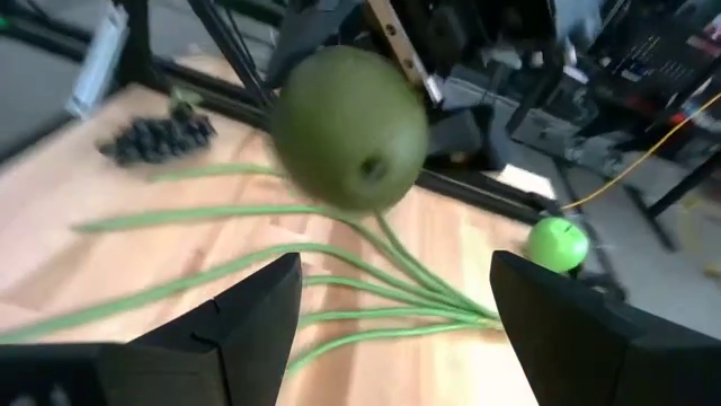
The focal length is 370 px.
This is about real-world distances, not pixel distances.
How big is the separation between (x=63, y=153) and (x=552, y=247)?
2.094ft

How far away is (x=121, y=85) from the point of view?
1.751 feet

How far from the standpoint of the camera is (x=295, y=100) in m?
0.132

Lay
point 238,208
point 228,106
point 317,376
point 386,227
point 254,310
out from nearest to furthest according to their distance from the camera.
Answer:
point 254,310, point 317,376, point 238,208, point 386,227, point 228,106

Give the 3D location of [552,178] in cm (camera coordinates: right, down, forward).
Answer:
(143.3, -18.3, 280.7)

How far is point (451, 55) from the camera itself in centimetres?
17.5

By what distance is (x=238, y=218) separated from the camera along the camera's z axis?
0.432 m

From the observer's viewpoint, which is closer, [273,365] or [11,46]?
[273,365]

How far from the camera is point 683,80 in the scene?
6.232 feet

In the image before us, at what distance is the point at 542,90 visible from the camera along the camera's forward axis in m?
2.446

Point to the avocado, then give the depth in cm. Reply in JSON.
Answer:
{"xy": [352, 130], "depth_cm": 12.6}

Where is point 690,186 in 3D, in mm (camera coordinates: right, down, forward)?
(2429, -118, 2713)

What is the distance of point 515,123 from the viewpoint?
264.9cm

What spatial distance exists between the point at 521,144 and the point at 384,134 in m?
3.241

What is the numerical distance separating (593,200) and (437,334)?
9.557 feet

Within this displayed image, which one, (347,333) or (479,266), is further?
(479,266)

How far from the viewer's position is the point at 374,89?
0.131 metres

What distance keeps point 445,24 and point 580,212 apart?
9.341ft
